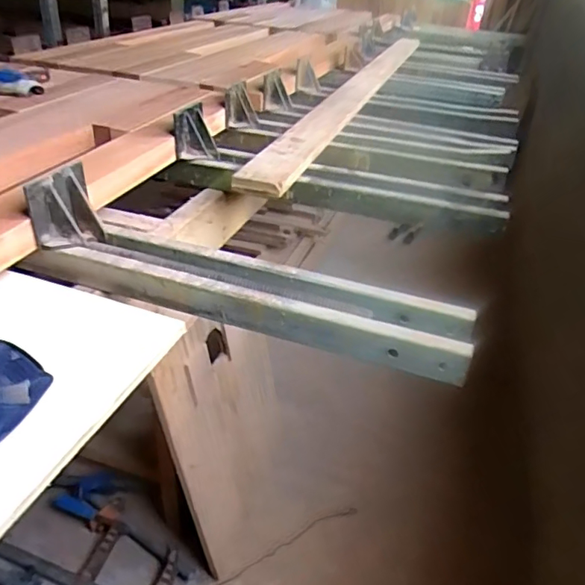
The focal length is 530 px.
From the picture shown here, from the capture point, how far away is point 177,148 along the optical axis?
3.419 ft

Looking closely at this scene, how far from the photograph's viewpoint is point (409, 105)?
144.2cm

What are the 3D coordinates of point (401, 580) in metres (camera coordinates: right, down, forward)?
(0.245, 0.650, 1.203)

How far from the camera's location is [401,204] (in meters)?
0.963

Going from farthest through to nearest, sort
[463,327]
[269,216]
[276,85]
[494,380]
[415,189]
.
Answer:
[269,216], [494,380], [276,85], [415,189], [463,327]

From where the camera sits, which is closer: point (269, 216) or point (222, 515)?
point (222, 515)

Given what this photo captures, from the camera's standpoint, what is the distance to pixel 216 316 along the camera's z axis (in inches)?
27.29

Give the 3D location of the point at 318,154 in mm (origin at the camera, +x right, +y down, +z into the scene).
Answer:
(52, -279, 1071)

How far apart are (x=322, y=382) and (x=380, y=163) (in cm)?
78.2

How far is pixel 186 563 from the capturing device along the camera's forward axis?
1178 mm

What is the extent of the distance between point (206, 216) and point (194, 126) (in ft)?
0.654

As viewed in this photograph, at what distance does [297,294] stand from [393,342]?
5.51 inches

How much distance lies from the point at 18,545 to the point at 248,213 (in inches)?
36.61

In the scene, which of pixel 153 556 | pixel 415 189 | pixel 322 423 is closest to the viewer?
pixel 415 189

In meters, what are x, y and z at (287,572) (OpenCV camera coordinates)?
(-0.011, 0.632, 1.199)

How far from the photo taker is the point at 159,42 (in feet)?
6.529

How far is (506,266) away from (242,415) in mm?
1726

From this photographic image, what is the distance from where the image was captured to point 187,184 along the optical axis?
1.085m

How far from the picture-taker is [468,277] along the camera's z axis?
2733 millimetres

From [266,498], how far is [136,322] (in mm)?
802

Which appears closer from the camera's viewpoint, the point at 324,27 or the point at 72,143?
the point at 72,143

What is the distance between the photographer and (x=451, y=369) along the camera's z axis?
0.601 m

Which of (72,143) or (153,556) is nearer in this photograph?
(72,143)
